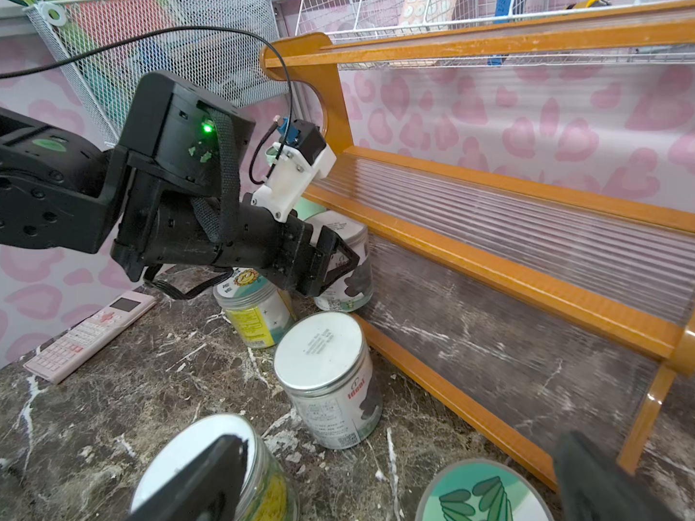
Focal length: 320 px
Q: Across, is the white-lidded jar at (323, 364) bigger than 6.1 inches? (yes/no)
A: No
